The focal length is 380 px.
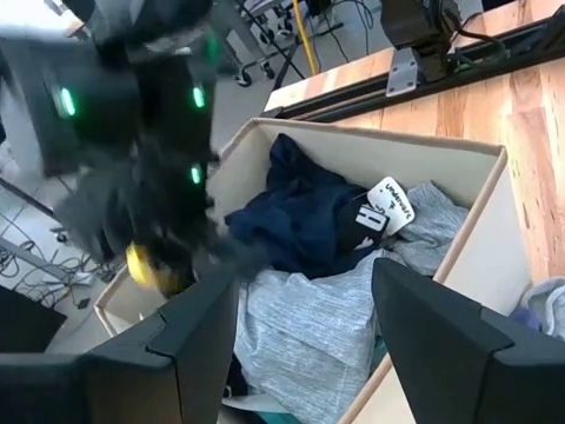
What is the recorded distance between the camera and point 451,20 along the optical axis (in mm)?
565

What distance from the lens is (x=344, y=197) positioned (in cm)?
35.0

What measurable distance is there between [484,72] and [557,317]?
1.294 ft

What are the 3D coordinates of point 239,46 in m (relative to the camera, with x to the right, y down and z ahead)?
(-0.333, -1.274, 2.935)

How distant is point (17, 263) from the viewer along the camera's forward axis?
102.14 inches

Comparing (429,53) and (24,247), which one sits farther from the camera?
(24,247)

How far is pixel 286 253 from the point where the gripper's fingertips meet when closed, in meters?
0.239

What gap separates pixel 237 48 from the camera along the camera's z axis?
116.00 inches

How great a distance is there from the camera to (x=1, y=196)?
272.4 centimetres

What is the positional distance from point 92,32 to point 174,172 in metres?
0.098

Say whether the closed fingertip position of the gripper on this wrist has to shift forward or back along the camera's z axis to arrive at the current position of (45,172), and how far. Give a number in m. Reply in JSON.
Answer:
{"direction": "forward", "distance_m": 0.102}

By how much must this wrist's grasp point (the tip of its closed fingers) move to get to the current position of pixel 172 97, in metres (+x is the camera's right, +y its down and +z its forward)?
(-0.079, -0.095, 0.138)

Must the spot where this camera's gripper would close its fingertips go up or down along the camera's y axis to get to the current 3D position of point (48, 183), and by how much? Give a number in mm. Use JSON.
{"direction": "up", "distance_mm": 37}

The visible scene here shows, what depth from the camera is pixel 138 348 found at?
0.060 metres

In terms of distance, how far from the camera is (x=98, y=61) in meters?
0.211

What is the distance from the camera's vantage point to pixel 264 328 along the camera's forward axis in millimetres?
336

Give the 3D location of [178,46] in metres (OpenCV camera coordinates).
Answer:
(-0.067, -0.107, 0.245)

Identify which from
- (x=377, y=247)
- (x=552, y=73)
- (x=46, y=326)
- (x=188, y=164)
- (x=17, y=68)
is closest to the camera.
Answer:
(x=17, y=68)

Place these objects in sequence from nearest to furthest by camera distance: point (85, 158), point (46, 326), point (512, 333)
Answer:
1. point (512, 333)
2. point (85, 158)
3. point (46, 326)

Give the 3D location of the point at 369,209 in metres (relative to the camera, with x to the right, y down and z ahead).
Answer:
(0.078, -0.003, 0.348)

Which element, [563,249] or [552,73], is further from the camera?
[552,73]

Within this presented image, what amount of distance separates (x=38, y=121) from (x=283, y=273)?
0.229m

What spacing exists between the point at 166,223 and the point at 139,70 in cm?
10.6

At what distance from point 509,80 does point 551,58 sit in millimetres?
55

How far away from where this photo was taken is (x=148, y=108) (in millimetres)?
246

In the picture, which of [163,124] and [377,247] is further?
[377,247]
